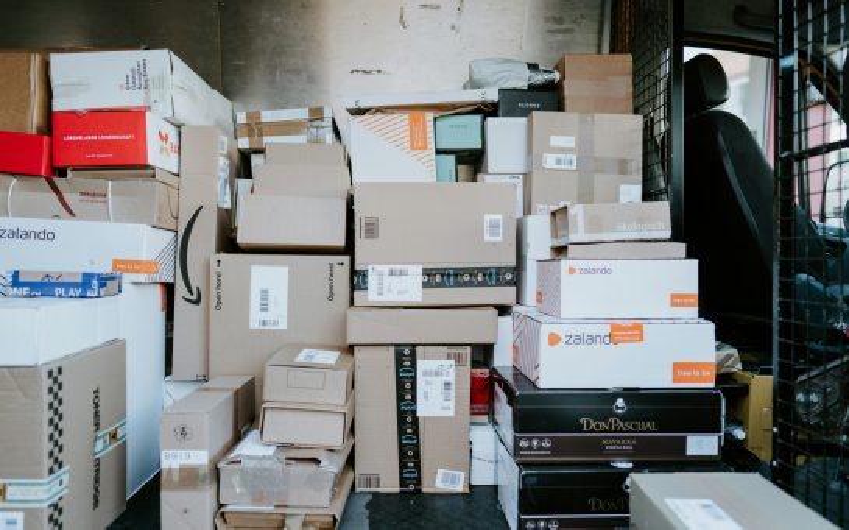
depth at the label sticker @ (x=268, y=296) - 1.50 m
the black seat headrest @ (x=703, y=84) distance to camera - 1.71 m
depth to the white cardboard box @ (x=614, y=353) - 1.28 m
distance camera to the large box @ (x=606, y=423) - 1.26 m
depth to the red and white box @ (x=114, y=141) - 1.54 m
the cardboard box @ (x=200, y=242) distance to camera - 1.61 m
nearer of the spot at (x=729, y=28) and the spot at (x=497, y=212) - The spot at (x=497, y=212)
